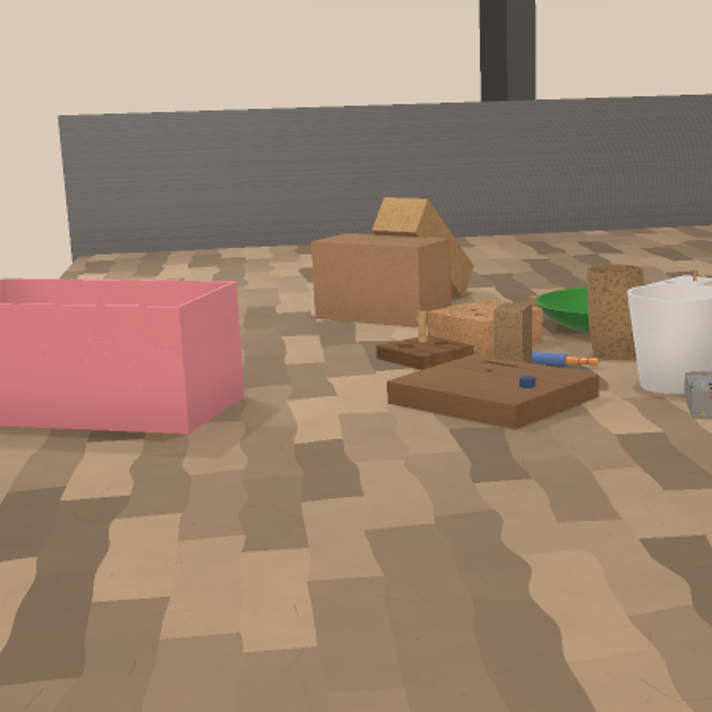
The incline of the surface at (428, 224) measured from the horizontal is 89 deg.
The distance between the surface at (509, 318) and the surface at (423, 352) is 98 mm.
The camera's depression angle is 13 deg.
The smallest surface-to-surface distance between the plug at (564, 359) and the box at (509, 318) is 8 mm.
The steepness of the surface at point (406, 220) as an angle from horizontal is 50 deg.
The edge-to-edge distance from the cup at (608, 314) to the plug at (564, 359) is 29 mm.
